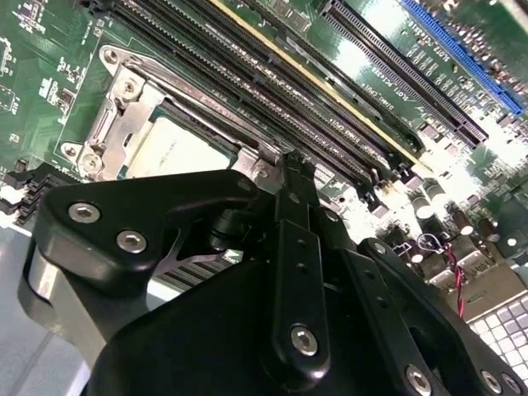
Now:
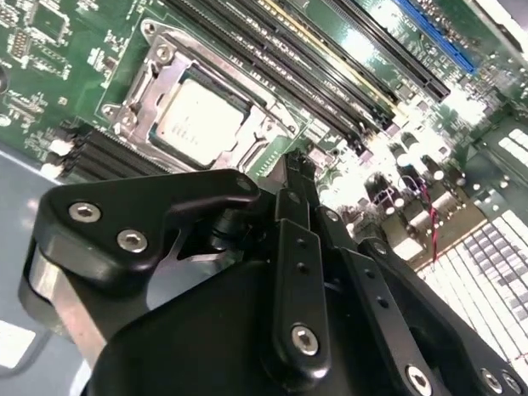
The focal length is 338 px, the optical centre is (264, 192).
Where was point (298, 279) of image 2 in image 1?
on the gripper
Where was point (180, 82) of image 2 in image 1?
[151, 121]
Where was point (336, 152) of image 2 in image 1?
[343, 199]
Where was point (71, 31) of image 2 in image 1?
[15, 58]
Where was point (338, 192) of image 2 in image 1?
hidden
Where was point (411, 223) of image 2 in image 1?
[430, 280]
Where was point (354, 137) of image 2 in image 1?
[365, 185]
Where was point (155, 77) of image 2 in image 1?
[121, 114]
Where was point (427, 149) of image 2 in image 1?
[454, 199]
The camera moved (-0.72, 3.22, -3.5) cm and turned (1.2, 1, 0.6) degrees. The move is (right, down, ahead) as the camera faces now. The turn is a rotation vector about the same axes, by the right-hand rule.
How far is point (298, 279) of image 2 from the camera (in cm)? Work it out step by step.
Same point in image 1: it moves with the camera, so can't triangulate
Estimated depth ≈ 7.8 cm
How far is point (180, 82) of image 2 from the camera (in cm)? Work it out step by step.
Same point in image 1: (151, 121)
Lens distortion: small
Without the rotation = (151, 121) rotated by (-1.2, -1, -0.6) degrees = (144, 129)
Disparity in y = 129 - 82 = 47 px
Pixels from centre = 129 - 192 = -63 px
Depth = (focal length × move down - pixels from centre × move ahead) / disparity = (338 × 3.22 - (-63) × (-3.5)) / 47 = (1088.36 - 220.5) / 47 = 867.86 / 47 = 18.5 cm
